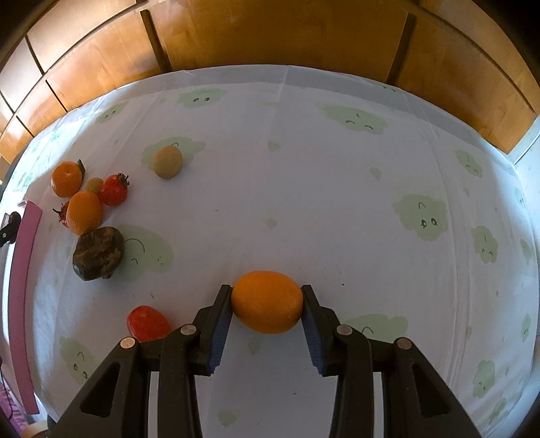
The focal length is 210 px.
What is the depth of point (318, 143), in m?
0.166
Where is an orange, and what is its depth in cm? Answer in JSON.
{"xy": [267, 300], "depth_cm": 10.1}
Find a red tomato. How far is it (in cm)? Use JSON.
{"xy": [113, 193], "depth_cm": 13.7}
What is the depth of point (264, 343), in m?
0.113
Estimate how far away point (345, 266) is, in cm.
12.9
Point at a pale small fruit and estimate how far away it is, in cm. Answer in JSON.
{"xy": [167, 158], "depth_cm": 14.5}
